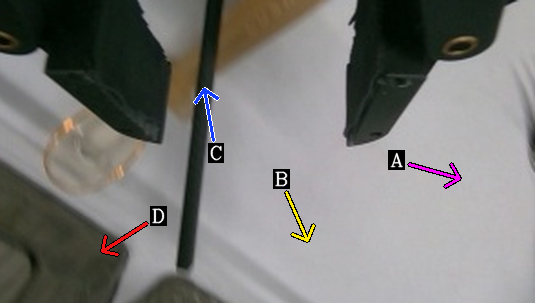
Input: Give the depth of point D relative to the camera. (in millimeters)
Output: Approx. 175 millimetres
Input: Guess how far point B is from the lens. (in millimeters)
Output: Approx. 198 millimetres
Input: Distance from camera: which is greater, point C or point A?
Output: Point A
